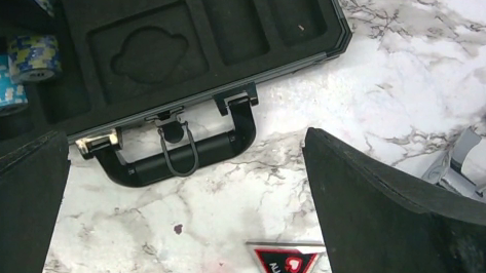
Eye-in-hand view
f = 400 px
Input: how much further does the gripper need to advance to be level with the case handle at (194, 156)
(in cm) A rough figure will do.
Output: 10 cm in the pointing direction.
